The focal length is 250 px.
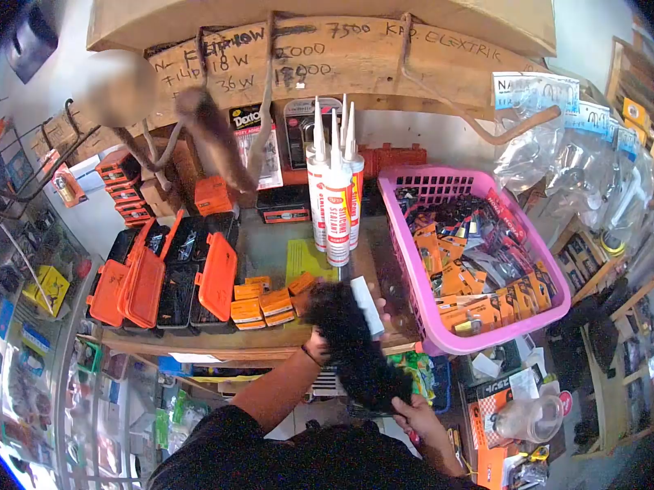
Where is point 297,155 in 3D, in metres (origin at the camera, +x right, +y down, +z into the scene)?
(-0.071, -0.214, 0.570)

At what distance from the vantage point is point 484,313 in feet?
1.087

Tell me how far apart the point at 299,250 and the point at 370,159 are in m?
0.337

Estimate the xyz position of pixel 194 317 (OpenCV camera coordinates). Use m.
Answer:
(-0.248, 0.135, 0.412)

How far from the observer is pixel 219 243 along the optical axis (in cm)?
41.3

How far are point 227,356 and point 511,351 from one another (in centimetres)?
93.9

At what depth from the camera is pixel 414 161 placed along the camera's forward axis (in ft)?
2.017

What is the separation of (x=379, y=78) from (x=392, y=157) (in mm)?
441

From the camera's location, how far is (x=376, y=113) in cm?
54.0

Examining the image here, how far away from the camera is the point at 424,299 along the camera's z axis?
1.042ft

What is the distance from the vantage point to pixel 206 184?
0.543 m

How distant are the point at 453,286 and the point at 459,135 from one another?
0.430m

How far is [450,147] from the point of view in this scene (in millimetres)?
588

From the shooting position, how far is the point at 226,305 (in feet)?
1.254

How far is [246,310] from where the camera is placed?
40.1cm

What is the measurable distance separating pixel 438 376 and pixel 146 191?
1043 mm

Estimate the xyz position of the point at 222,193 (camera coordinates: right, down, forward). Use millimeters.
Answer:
(-248, -124, 556)
